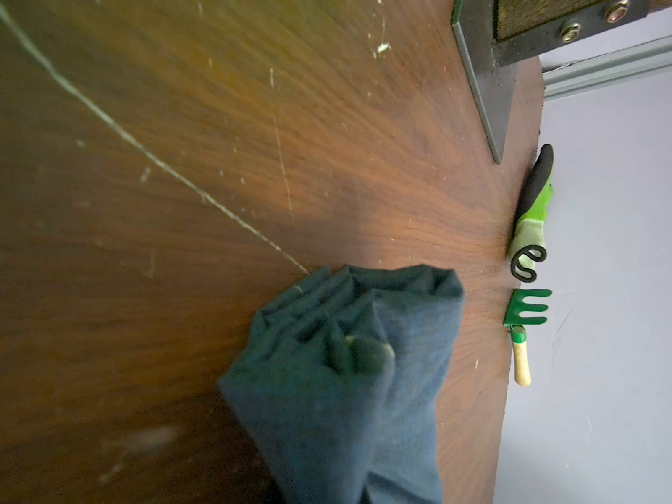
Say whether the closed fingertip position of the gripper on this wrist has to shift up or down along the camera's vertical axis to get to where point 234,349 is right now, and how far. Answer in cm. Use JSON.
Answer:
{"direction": "up", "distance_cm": 2.8}

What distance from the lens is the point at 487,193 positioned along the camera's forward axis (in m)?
0.273

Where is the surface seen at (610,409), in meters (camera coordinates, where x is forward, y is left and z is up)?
(0.465, -0.422, -0.229)

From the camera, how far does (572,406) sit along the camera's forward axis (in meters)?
0.486

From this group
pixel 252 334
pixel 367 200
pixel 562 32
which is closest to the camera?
pixel 252 334

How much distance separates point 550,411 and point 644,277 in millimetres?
243

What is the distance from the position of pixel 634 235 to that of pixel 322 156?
23.80 inches

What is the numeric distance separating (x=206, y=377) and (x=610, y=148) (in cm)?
67.5

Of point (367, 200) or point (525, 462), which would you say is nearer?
point (367, 200)

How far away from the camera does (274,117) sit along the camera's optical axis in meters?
0.079

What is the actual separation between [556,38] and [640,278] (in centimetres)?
44.1

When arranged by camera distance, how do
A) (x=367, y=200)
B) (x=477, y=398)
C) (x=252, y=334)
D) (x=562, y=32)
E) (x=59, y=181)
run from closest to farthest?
(x=59, y=181) < (x=252, y=334) < (x=367, y=200) < (x=562, y=32) < (x=477, y=398)

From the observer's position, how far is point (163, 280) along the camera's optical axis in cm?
6.0

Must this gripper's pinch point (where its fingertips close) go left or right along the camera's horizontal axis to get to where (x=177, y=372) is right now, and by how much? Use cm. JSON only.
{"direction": "left", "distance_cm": 3.0}

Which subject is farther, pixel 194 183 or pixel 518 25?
pixel 518 25

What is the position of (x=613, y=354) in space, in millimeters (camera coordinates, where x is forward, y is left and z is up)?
(472, -431, -151)

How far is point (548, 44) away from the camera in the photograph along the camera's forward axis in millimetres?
219

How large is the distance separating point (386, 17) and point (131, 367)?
142 millimetres

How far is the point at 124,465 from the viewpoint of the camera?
2.21 inches

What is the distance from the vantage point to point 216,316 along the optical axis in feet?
0.231

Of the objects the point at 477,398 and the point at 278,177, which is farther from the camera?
the point at 477,398

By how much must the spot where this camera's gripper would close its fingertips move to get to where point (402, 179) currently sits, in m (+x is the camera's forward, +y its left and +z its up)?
(0.046, -0.039, 0.086)

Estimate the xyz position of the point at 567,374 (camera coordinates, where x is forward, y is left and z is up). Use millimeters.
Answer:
(495, -382, -191)

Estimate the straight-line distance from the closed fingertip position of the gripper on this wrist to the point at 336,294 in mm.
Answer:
41

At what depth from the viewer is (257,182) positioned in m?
0.077

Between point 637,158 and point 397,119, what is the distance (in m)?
0.577

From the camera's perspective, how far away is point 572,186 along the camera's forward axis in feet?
1.723
